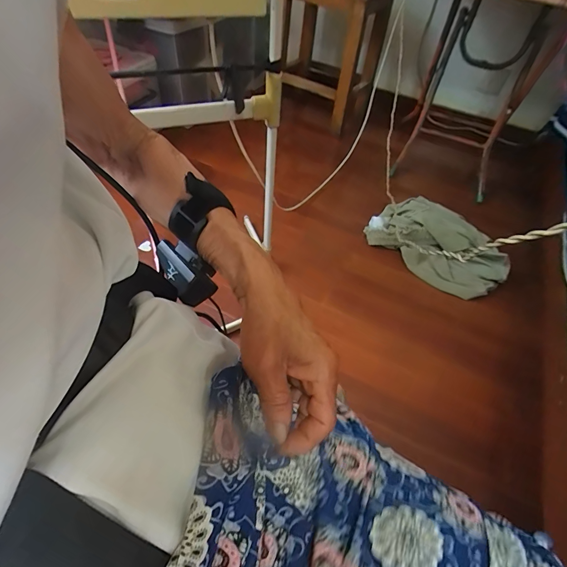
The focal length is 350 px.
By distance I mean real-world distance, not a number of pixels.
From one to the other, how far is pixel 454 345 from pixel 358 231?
0.40 metres

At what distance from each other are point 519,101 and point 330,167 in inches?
22.56

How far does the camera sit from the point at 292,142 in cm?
131.1

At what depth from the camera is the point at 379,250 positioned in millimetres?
976

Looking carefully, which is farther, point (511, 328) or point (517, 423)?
point (511, 328)

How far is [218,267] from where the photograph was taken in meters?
0.29

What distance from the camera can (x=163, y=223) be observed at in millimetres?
321

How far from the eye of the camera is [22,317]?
0.426ft

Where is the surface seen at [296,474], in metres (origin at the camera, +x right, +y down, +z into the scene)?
(0.009, 0.132, 0.244)

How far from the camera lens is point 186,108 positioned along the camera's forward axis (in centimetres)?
58.9

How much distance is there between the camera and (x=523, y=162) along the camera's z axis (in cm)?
105.2

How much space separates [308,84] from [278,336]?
1.23 m

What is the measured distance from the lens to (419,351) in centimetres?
78.3

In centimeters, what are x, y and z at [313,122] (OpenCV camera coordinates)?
(10.8, -58.3, 127.3)

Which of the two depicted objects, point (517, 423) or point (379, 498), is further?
point (517, 423)

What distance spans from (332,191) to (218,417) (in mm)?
1010

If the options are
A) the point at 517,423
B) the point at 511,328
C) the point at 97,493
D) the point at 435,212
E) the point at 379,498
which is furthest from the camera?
the point at 435,212

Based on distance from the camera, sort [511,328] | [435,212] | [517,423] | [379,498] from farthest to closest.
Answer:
[435,212]
[511,328]
[517,423]
[379,498]

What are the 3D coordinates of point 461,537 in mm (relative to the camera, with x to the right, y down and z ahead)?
(130, 185, 259)

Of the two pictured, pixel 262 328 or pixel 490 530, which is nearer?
pixel 262 328

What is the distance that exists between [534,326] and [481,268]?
179 millimetres

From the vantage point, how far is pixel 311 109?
1.26 metres

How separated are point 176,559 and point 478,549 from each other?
0.22 meters
